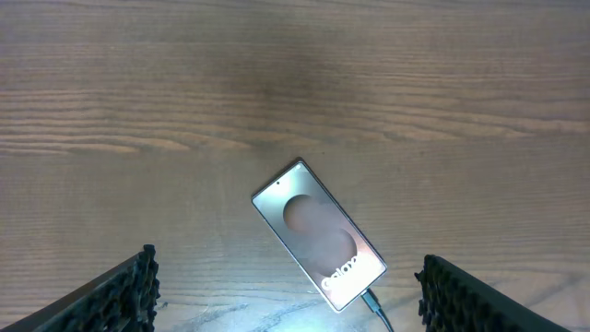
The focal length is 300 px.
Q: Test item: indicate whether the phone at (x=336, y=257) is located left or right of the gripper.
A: right
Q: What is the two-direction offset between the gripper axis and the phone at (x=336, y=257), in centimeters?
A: 4.6 to the right; 17.5 down
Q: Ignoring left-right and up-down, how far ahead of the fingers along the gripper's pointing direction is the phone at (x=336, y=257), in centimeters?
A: 19.3
